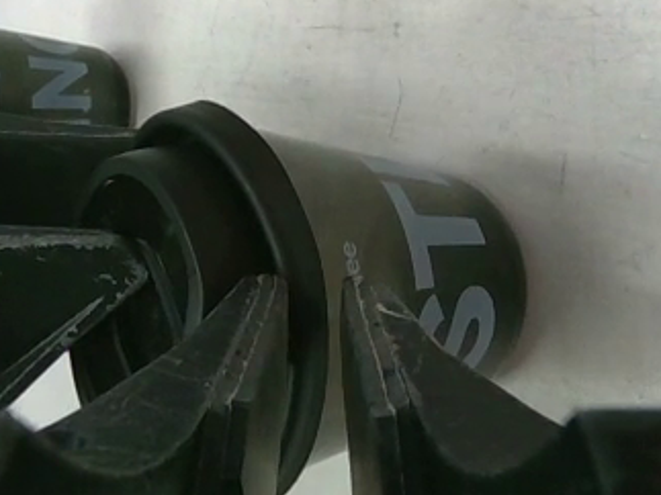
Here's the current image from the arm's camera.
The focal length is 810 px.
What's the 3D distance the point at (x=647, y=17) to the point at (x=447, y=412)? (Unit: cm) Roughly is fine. 14 centimeters.
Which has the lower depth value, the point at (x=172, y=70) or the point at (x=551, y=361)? The point at (x=551, y=361).
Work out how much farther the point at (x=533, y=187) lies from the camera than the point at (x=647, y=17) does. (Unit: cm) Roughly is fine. 3 centimeters.
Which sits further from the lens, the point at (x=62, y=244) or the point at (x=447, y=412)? The point at (x=62, y=244).
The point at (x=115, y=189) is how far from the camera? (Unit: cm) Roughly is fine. 18 centimeters.
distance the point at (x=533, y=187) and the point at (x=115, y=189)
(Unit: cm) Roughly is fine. 11 centimeters.
